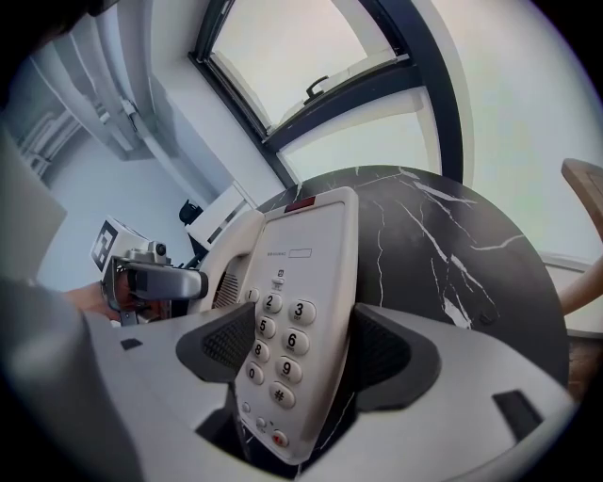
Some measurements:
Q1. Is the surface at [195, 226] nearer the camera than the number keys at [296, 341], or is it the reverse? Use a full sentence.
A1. Of the surface at [195, 226] and the number keys at [296, 341], the camera is closer to the number keys at [296, 341].

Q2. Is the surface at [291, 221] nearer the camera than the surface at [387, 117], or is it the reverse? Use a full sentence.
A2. Of the surface at [291, 221] and the surface at [387, 117], the camera is closer to the surface at [291, 221].

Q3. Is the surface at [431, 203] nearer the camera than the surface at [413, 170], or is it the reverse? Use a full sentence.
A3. Of the surface at [431, 203] and the surface at [413, 170], the camera is closer to the surface at [431, 203].

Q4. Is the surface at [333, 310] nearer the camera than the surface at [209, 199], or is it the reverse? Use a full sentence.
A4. Of the surface at [333, 310] and the surface at [209, 199], the camera is closer to the surface at [333, 310].

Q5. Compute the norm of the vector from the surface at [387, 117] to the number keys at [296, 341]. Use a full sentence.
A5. Measured point to point, the surface at [387, 117] and the number keys at [296, 341] are 668 millimetres apart.

